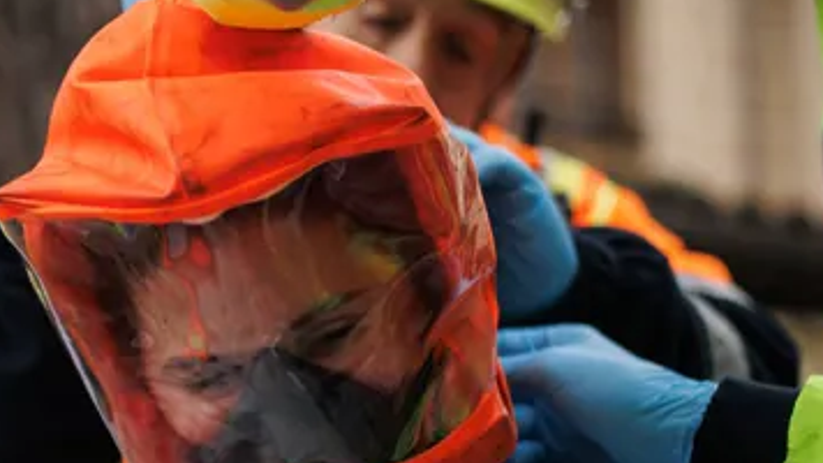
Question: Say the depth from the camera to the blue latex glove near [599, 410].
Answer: about 2.08 metres

